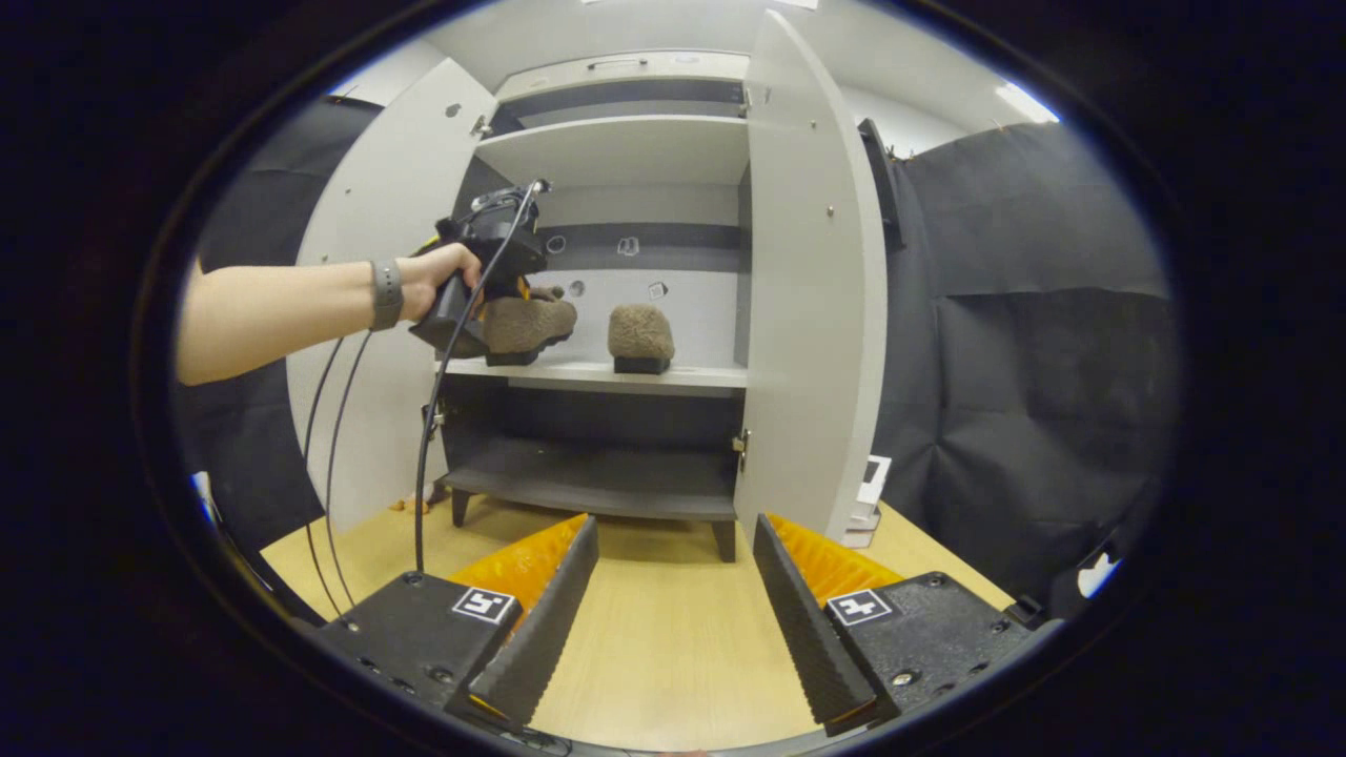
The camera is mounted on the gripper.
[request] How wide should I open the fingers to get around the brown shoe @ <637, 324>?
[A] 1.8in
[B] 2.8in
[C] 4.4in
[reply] [B]
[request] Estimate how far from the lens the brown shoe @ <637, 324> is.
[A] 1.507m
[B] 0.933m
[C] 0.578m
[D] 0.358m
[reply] [D]
